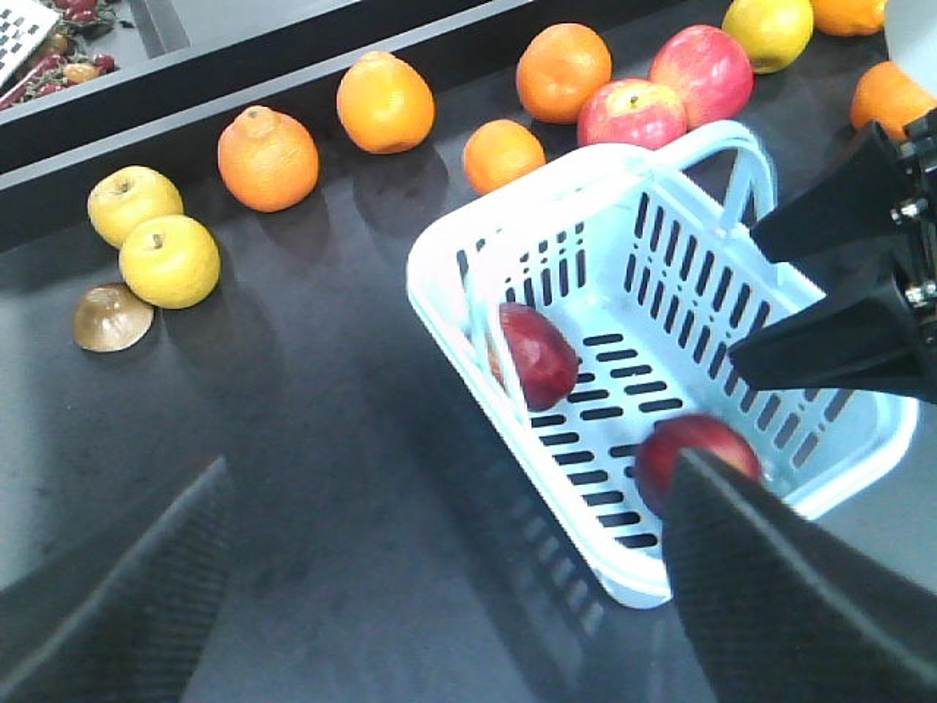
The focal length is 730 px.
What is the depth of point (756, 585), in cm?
9.8
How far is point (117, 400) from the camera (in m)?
0.62
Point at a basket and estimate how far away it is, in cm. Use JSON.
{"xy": [439, 277], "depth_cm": 48.5}
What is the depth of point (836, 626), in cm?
7.8
